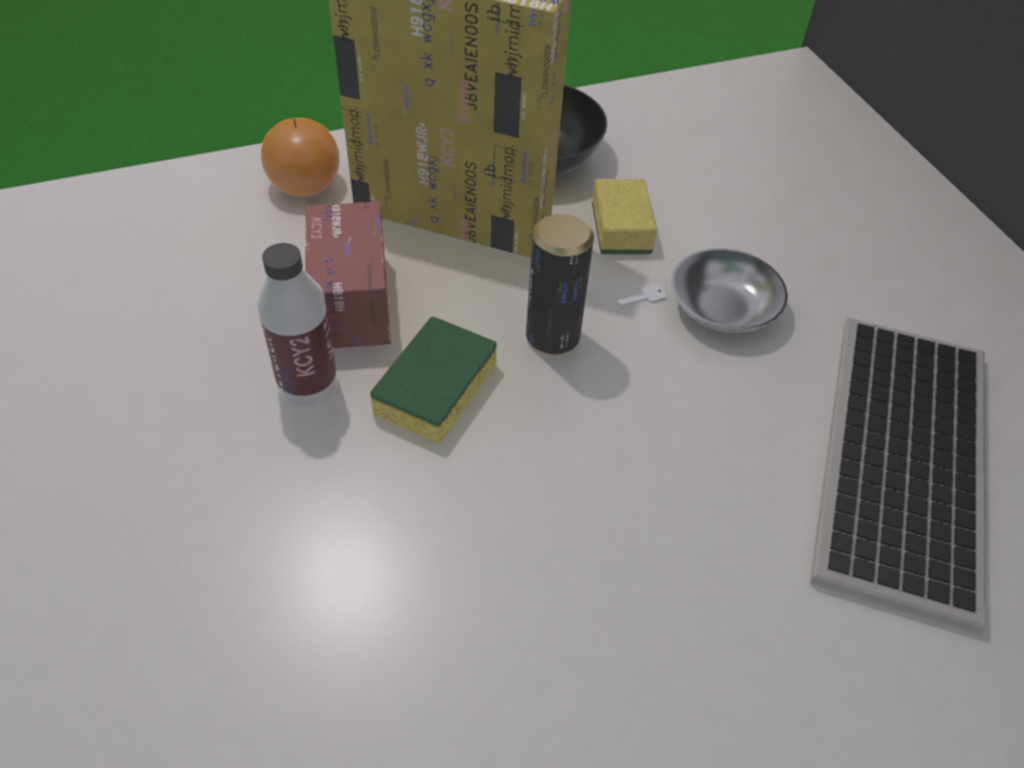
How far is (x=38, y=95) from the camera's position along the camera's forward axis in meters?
2.740

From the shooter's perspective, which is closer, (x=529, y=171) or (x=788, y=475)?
(x=788, y=475)

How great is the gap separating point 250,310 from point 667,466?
427 millimetres

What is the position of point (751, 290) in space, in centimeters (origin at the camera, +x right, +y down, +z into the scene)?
(24.3, -9.5, 93.2)

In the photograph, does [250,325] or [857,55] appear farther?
[857,55]

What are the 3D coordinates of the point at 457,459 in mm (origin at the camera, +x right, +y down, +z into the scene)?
(-47, 65, 792)

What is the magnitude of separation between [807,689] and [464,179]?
1.823ft

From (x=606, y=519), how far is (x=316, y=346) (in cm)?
28.2

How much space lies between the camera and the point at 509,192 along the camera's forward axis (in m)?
0.905

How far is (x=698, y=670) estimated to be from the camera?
678 millimetres

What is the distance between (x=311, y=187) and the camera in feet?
3.206

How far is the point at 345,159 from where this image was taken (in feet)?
3.464

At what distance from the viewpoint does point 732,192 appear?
1.044 m

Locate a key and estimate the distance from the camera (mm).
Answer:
[647, 294], 927 mm

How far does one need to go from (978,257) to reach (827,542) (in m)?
0.440

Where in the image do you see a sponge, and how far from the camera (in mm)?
(623, 216), 955 mm

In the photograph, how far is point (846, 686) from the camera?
675 mm

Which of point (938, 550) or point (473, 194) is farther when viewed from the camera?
point (473, 194)

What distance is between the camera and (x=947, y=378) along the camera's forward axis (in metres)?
0.851
